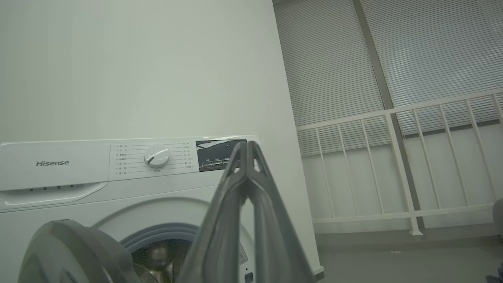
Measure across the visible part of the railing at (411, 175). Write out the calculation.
Physical size ≈ 83.2 cm
Edge pixels: (399, 107), (419, 216)
Size in pixels = √((419 − 399)² + (216 − 107)²) = 111 px
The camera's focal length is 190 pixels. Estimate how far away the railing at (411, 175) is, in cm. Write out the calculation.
Distance = focal length × physical size ÷ size in pixels = 190 × 83.2 ÷ 111 = 142.4 cm
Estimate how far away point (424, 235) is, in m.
1.396
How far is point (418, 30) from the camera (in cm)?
148.0
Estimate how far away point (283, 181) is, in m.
1.261
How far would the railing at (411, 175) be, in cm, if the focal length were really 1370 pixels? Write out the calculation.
Distance = focal length × physical size ÷ size in pixels = 1370 × 83.2 ÷ 111 = 1026.9 cm
